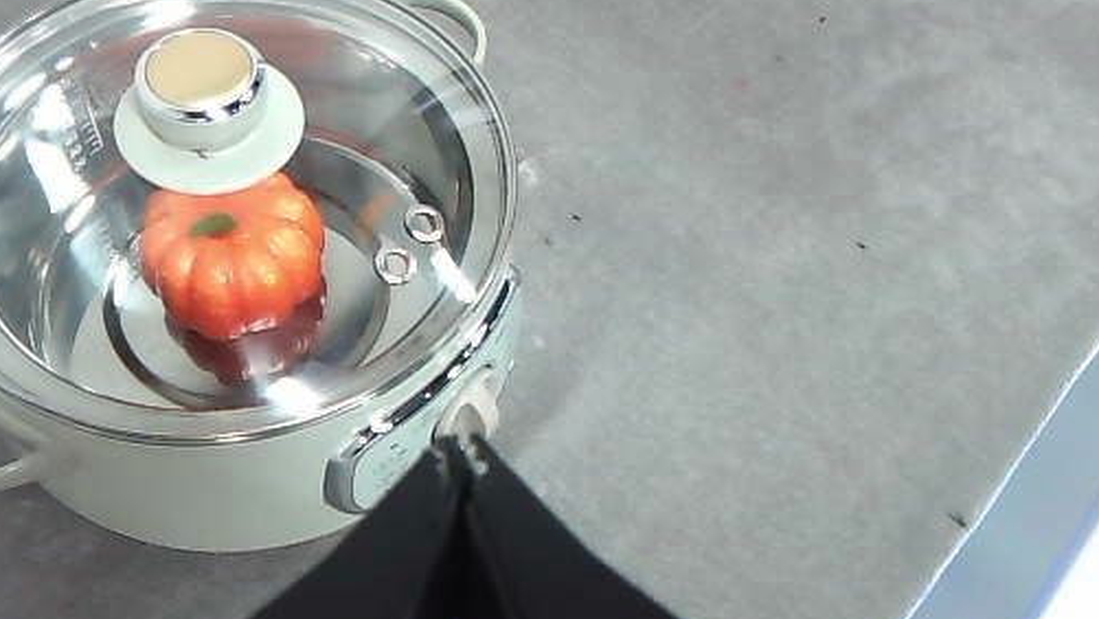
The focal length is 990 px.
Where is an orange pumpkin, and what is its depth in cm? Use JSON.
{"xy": [231, 260], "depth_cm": 42.4}
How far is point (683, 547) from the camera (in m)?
0.471
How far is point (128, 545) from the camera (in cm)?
46.1
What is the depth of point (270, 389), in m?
0.460
